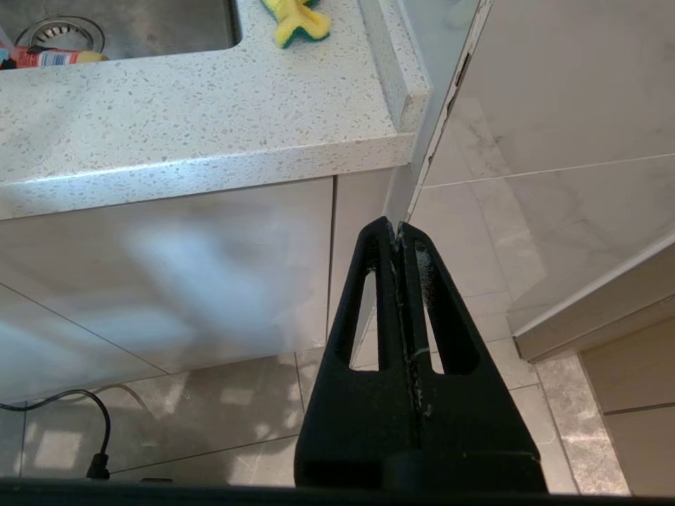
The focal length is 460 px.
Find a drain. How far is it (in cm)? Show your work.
Location: (63, 32)
Opposite edges: (26, 29), (104, 36)
Size in pixels = √((104 − 26)² + (36 − 29)²) = 78 px
Physical size ≈ 11.3 cm
Depth = focal length × physical size ÷ size in pixels = 460 × 11.3 ÷ 78 = 66.6 cm
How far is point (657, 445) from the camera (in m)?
0.965
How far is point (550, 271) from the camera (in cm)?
68.7
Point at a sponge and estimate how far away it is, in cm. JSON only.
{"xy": [301, 22], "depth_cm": 34.5}
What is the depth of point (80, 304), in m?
0.549
